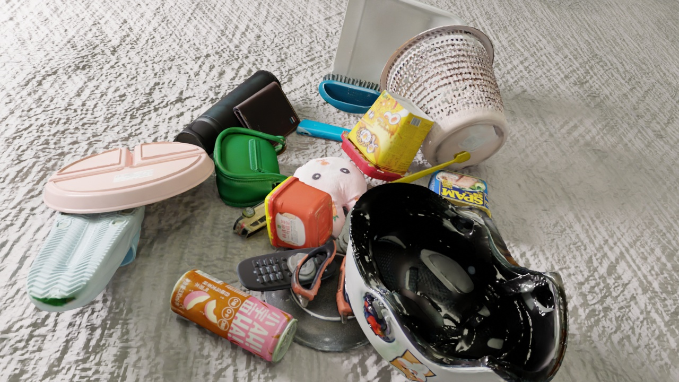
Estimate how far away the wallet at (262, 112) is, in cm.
88.1
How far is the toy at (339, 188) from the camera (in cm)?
77.4
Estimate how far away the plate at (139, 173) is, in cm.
69.3
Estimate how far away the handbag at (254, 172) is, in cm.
77.7
